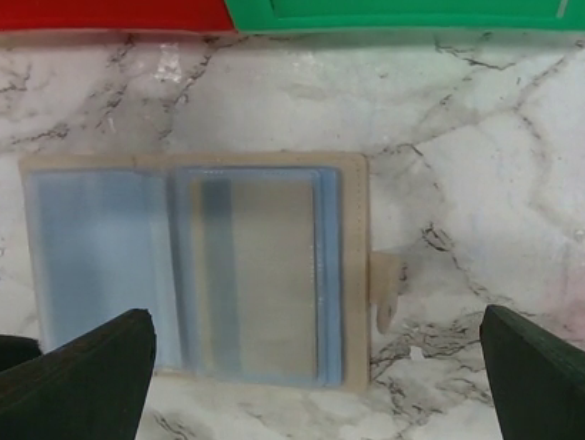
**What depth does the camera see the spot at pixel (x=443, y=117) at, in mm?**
It's roughly 213 mm from the lens.

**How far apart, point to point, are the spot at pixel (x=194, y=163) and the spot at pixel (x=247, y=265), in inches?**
My estimate is 1.9 in.

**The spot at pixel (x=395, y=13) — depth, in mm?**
It's 176 mm away.

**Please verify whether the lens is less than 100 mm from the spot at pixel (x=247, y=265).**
no

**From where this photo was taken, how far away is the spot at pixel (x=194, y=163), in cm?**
The camera is 24.4 cm from the spot at pixel (x=194, y=163).

